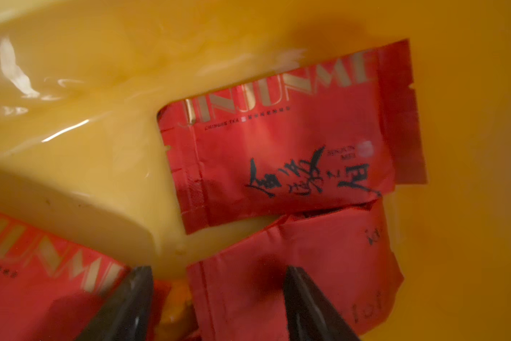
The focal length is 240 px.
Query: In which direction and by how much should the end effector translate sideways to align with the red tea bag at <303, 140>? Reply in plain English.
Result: The left/right gap between the gripper fingers and the red tea bag at <303, 140> measures 0.031 meters right.
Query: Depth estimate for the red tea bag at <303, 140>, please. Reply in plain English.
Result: The red tea bag at <303, 140> is at a depth of 0.094 meters.
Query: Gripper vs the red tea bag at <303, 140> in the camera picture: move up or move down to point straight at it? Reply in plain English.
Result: To point straight at the red tea bag at <303, 140>, the robot's hand shifts in its camera picture up.
